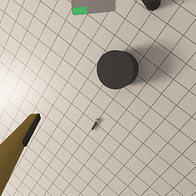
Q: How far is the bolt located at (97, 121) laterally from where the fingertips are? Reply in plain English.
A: Compared with the fingertips, the bolt located at (97, 121) sits off to the side by 2.9 cm left.
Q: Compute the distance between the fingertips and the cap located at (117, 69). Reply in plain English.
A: The gap between the jaw tips and the cap located at (117, 69) is about 8.3 cm.
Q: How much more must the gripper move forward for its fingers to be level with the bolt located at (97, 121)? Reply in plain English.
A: Looking down the gripper's axis, the fingertips are behind the bolt located at (97, 121) by 8.5 cm.
